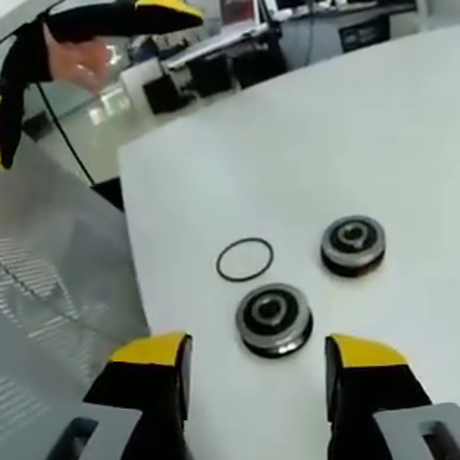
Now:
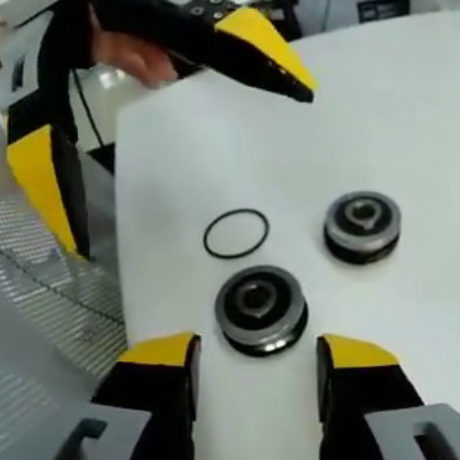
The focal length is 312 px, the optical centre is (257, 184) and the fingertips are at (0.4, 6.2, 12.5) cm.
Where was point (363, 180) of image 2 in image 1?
[351, 202]
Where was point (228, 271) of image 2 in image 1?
[242, 290]
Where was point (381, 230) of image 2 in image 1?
[368, 247]
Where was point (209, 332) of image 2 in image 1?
[229, 343]
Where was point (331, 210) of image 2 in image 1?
[326, 234]
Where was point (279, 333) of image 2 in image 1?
[290, 337]
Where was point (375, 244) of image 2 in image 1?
[364, 259]
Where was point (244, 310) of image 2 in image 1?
[260, 320]
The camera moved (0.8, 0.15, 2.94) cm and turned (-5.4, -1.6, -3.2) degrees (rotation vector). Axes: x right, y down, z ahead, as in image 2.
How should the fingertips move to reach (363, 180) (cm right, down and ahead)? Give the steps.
In image 1: (351, 202)
Lens distortion: small
Corrected for the turn = (351, 202) rotated by (5.4, 1.6, 3.2) degrees = (360, 178)
Shift in x = 360 - 363 = -3 px, too small to triangulate
Estimated depth ~ 21.3 cm
Right of the camera ~ 7.6 cm
Down from the camera ~ -0.3 cm
From the fingertips = (right, down, depth) - fingertips = (7.6, -0.3, 21.3) - (0.4, 6.2, 12.5) = (7.2, -6.5, 8.8) cm
Between the fingers? no
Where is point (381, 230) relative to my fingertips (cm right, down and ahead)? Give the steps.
In image 1: (368, 247)
Lens distortion: small
Corrected for the turn = (368, 247) rotated by (5.4, 1.6, 3.2) degrees = (373, 224)
Shift in x = 373 - 381 = -8 px, too small to triangulate
Estimated depth ~ 15.2 cm
Right of the camera ~ 6.4 cm
Down from the camera ~ 2.4 cm
From the fingertips = (right, down, depth) - fingertips = (6.4, 2.4, 15.2) - (0.4, 6.2, 12.5) = (6.0, -3.8, 2.7) cm
Between the fingers? no
